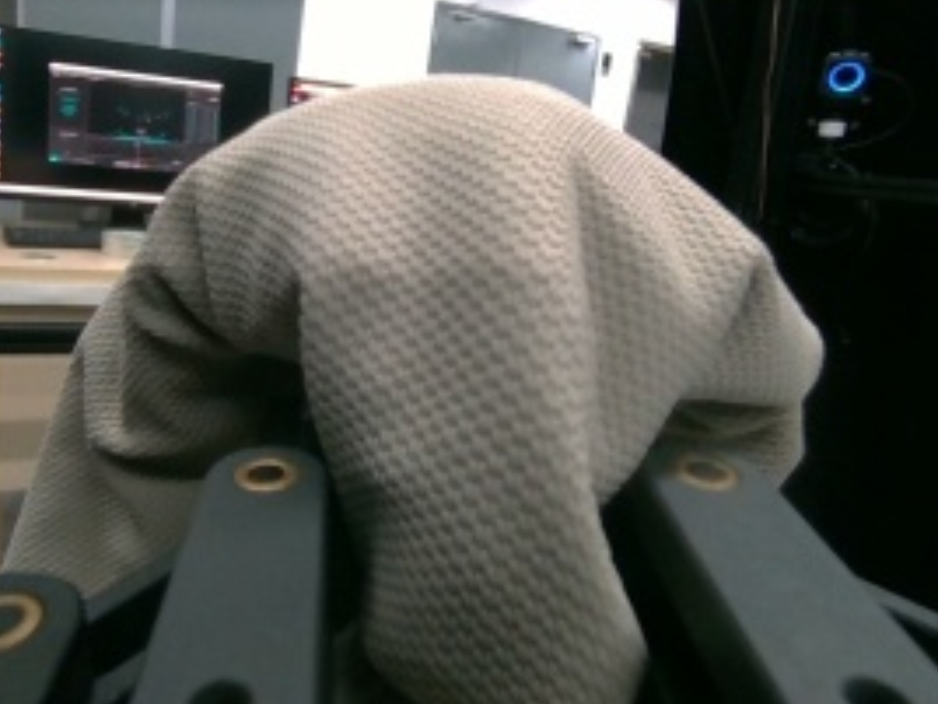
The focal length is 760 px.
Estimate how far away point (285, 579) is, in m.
0.062
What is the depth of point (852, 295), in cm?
149.4
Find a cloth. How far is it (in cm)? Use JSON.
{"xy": [456, 401], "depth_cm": 7.0}
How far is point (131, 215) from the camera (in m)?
1.774
